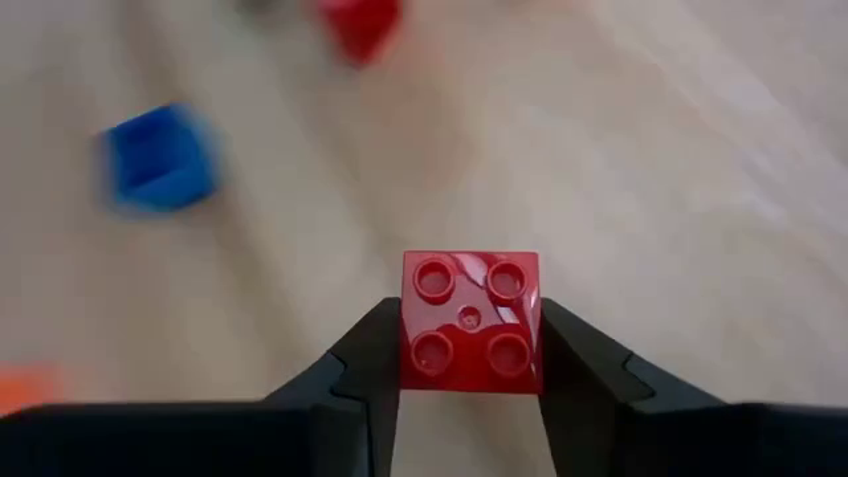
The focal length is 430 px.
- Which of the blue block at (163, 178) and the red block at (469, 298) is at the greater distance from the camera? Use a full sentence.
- Ranking the blue block at (163, 178) and the red block at (469, 298) by depth, the farther comes out as the blue block.
